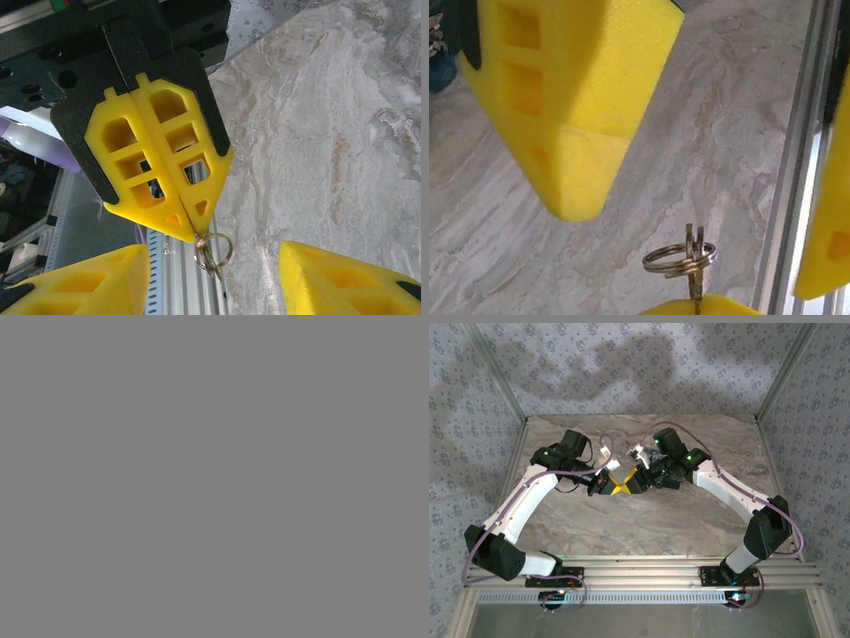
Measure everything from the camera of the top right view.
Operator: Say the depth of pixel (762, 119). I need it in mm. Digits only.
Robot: 428
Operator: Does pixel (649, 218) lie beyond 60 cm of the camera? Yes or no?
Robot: No
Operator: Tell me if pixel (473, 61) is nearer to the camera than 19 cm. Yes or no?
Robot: Yes
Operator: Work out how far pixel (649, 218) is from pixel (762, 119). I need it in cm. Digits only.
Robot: 15.3
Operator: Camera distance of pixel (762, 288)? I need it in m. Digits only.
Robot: 0.367
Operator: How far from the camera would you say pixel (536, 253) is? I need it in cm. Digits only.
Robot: 32.7
